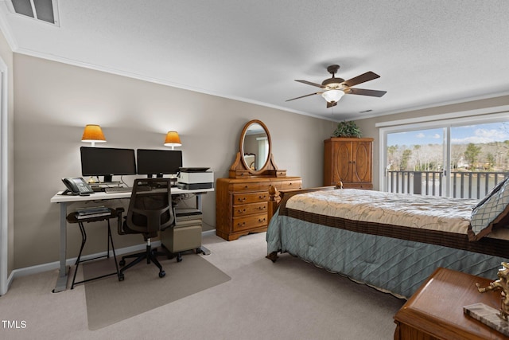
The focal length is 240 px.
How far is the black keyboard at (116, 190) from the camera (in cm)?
261.3
